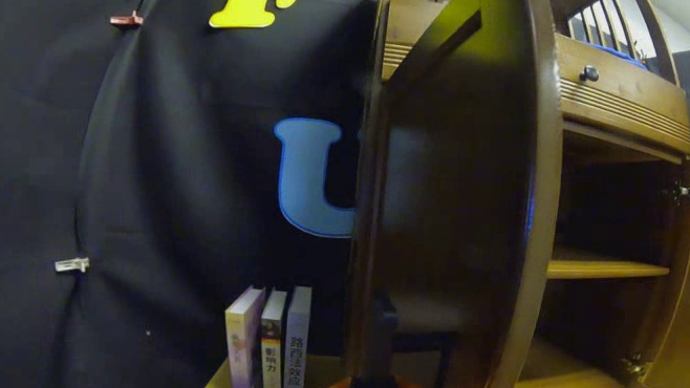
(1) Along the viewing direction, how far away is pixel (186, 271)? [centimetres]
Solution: 76.8 cm
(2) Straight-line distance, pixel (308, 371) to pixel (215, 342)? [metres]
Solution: 0.298 m
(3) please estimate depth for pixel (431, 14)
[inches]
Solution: 14.6 in
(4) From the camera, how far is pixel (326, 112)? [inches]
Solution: 31.2 in
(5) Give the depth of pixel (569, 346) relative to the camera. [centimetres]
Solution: 62.8 cm
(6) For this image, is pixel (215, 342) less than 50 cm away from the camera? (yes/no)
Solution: no
